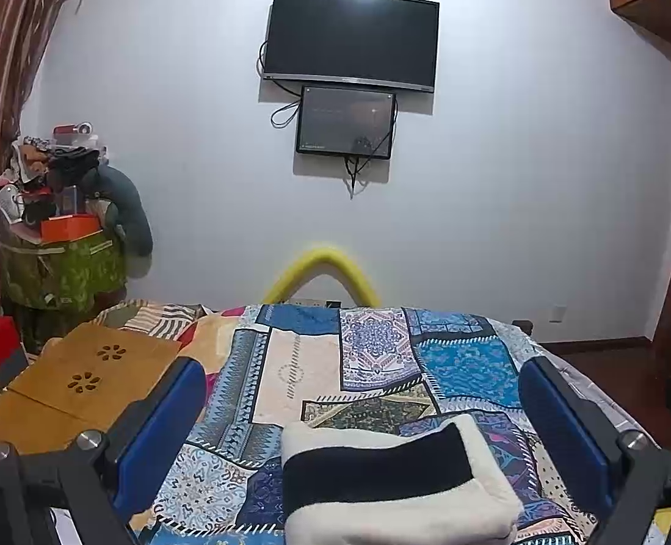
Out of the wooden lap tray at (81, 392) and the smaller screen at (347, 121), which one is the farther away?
When the wooden lap tray at (81, 392) and the smaller screen at (347, 121) are compared by camera distance, the farther is the smaller screen.
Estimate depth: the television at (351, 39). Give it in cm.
The distance between the lens and the television at (351, 39) is 135.0 centimeters.
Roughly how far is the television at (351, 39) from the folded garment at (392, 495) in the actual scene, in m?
The television at (351, 39) and the folded garment at (392, 495) are 1.574 meters apart.
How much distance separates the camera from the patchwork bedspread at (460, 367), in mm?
The patchwork bedspread at (460, 367) lies at roughly 787 millimeters from the camera.
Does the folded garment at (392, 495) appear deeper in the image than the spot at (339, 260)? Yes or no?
no
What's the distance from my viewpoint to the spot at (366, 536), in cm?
The distance from the camera to the spot at (366, 536) is 26.8 centimeters.
